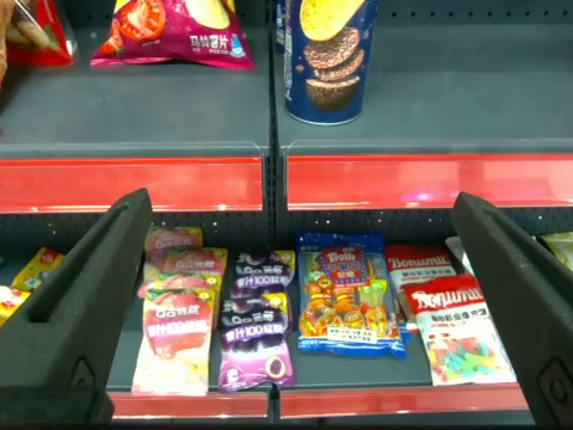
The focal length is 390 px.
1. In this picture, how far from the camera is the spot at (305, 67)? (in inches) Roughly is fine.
11in
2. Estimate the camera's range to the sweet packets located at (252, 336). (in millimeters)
599mm
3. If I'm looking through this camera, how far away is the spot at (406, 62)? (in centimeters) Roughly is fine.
41cm
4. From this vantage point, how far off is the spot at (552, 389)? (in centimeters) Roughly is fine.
8cm
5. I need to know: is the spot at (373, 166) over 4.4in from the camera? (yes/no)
yes
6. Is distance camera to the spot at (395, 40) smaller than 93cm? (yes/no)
yes
